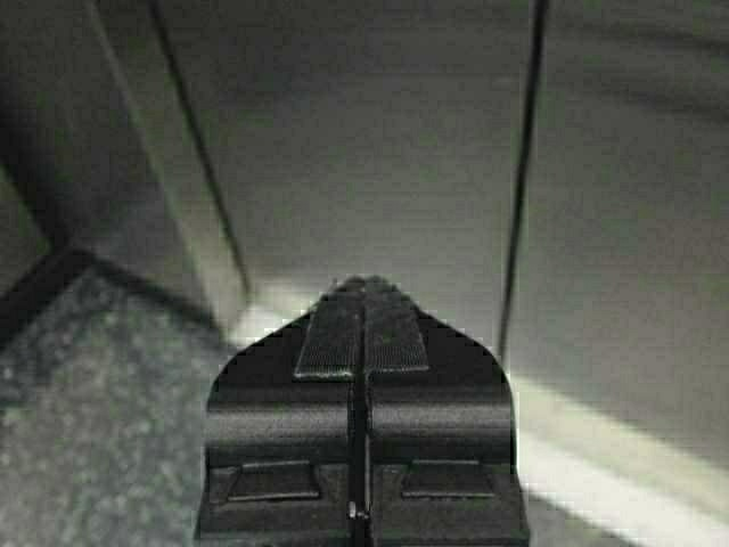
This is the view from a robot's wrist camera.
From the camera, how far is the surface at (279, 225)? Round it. Somewhere near 84 cm.
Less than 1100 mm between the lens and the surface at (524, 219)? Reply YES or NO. YES.
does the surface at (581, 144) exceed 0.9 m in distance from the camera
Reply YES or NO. NO.
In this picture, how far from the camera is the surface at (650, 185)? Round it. About 52 cm.
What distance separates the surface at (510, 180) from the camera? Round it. 59 cm.
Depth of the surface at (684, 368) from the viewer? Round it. 65 cm or so.
